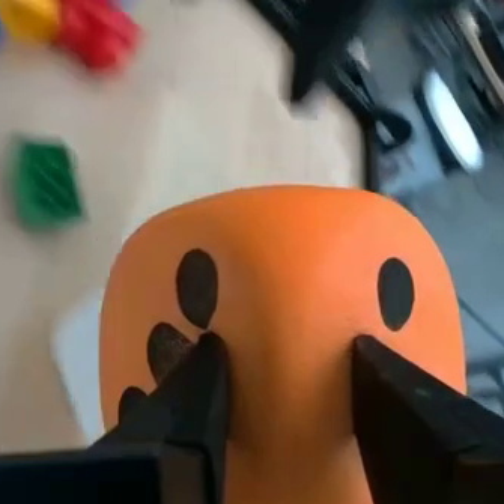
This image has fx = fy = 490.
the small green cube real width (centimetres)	3.4
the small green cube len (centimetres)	5.1
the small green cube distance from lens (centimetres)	27.2
